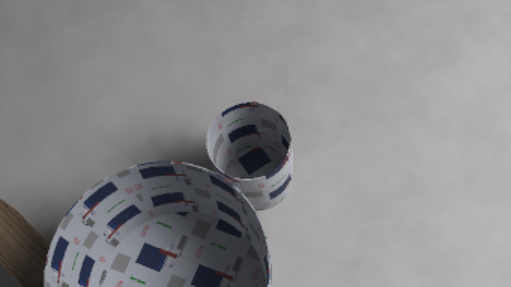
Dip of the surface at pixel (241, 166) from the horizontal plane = 1°
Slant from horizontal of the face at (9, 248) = 0°
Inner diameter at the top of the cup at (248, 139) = 0.085 m
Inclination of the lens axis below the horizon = 67°
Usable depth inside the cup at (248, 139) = 0.113 m
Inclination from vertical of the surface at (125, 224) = 9°
